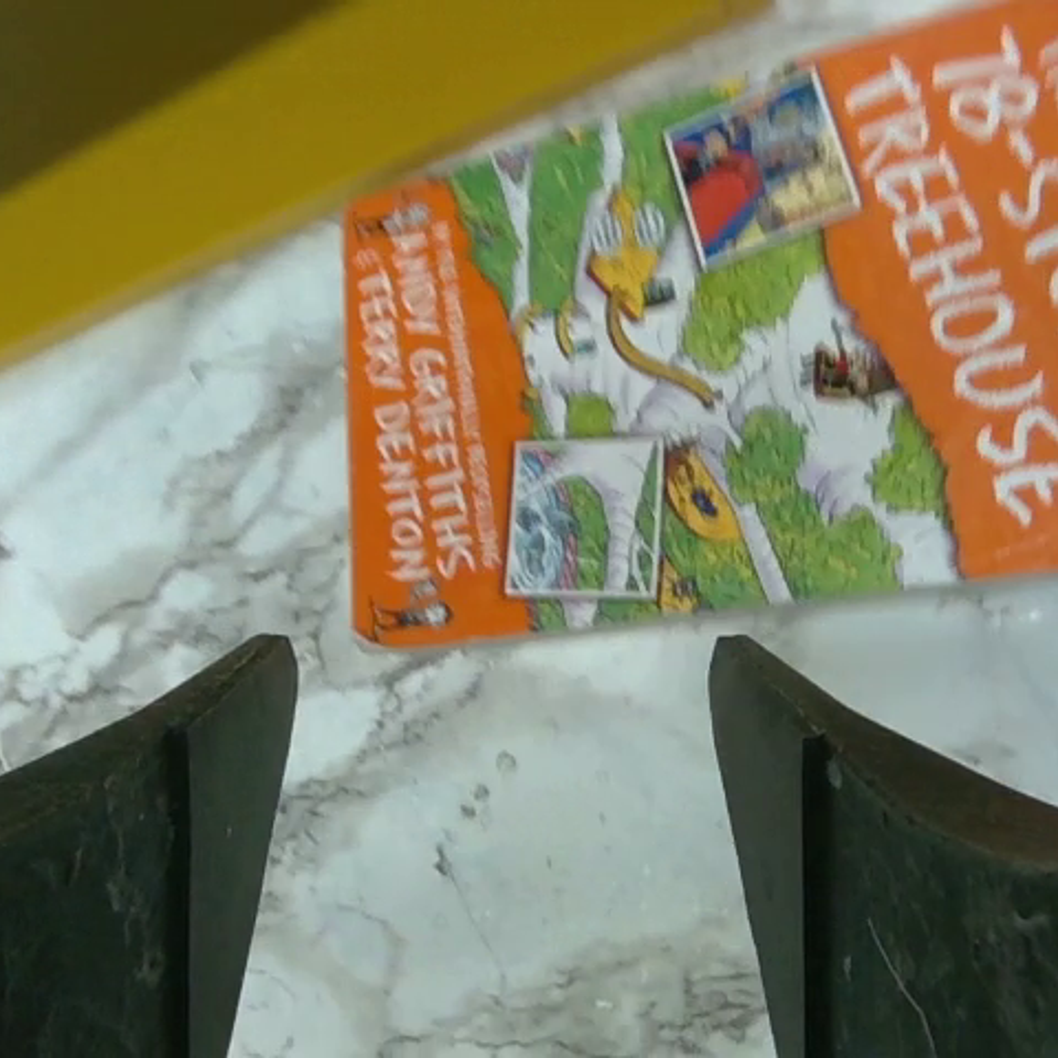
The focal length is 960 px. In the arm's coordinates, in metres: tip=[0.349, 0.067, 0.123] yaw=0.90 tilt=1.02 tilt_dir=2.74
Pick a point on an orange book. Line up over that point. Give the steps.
Orange book: at (783, 342)
Spot straight below the gripper: (684, 639)
Error right in the picture ≈ 0.033 m
Error up in the picture ≈ 0.068 m
Picture right, in the arm's axes = (cos(yaw), sin(yaw)) = (cos(0.90), sin(0.90)) = (0.622, 0.783)
Picture up, in the arm's axes = (-sin(yaw), cos(yaw)) = (-0.783, 0.622)
Move = error right · picture right + error up · picture up = 0.033 · (0.622, 0.783) + 0.068 · (-0.783, 0.622) = (-0.033, 0.068) m
Target = tip + move = (0.349, 0.067) + (-0.033, 0.068) = (0.316, 0.135) m
Distance to move = √((-0.033)² + 0.068²) = 0.076 m
Lined up before the move (within 0.02 m)? 0.076 ≥ 0.02, so no
